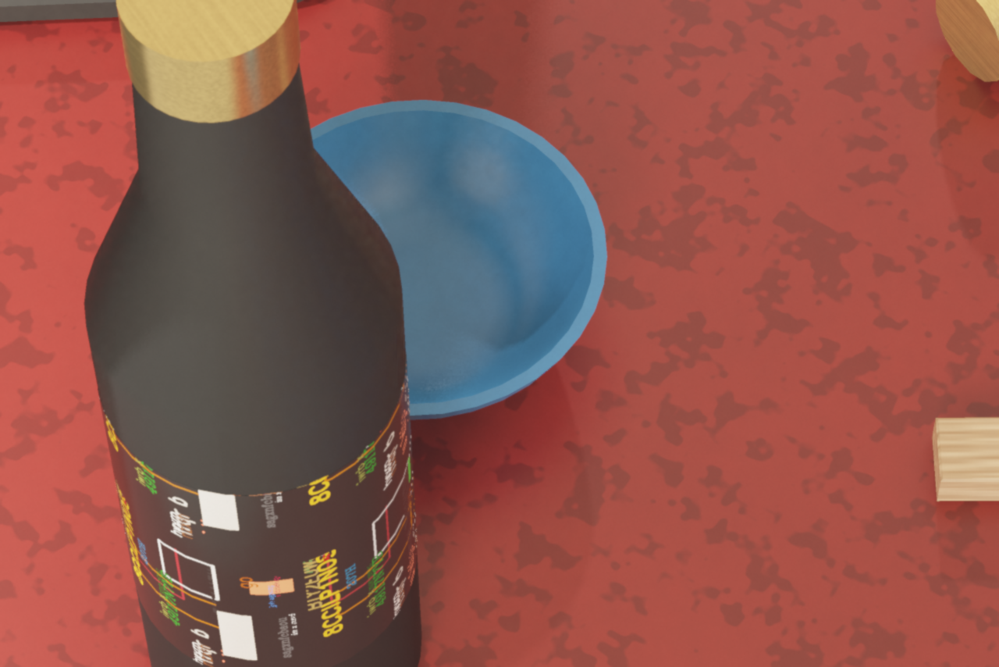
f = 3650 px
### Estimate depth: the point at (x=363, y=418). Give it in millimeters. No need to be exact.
~687 mm

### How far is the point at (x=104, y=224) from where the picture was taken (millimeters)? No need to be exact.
~864 mm

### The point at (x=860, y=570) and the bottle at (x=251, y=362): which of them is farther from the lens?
the point at (x=860, y=570)

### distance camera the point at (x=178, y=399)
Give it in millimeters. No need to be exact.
~669 mm

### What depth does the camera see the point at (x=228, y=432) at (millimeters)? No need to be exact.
~671 mm

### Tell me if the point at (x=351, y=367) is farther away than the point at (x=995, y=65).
no

